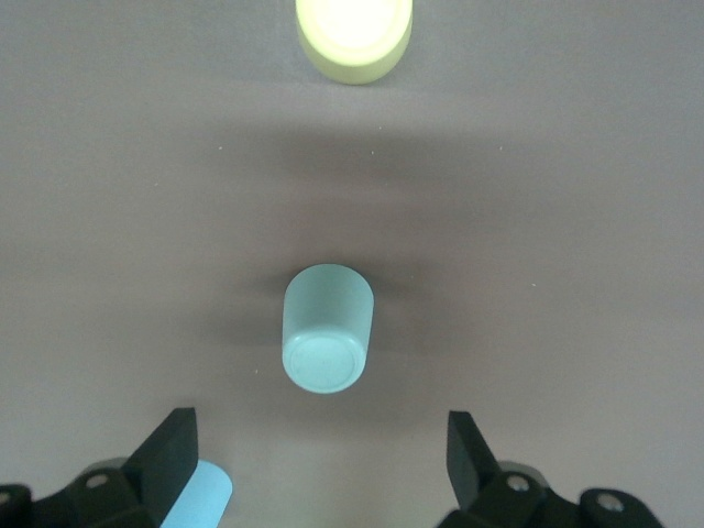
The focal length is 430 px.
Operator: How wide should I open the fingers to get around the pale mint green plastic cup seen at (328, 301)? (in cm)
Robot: 6.2
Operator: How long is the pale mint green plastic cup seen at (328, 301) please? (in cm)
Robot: 10.1
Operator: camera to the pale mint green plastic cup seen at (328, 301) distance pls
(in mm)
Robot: 304
